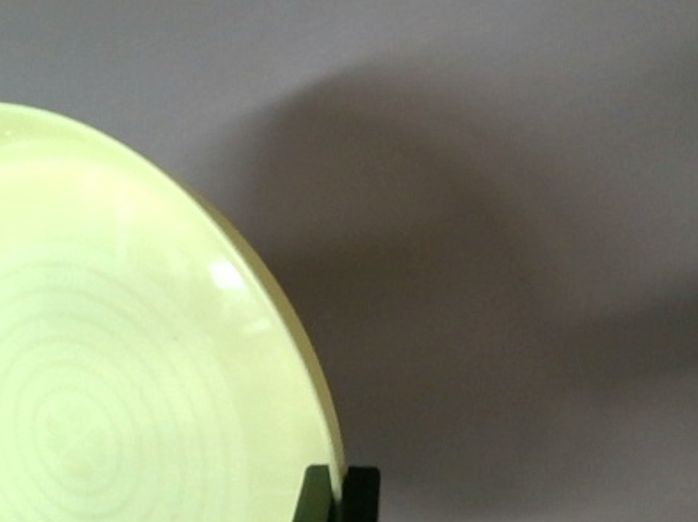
how much further is pixel (16,491) than pixel (319,466) from the cam
[centimeters] Format: JSON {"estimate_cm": 6.9}
Please report the distance between the lens and pixel (248,128). [centimeters] Format: JSON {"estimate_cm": 28.0}
Determine whether pixel (73,27) or pixel (103,314) is closer to the camera. Format: JSON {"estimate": "pixel (103,314)"}
Estimate the camera's range to the yellow plate at (69,400). [centimeters] Format: JSON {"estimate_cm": 21.1}
If I'm looking through this camera, how far away is pixel (612,55), in centimeters? Format: JSON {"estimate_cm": 21.7}
In this picture, how far from the camera is pixel (18,353), in centimeters? Format: JSON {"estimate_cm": 21.5}
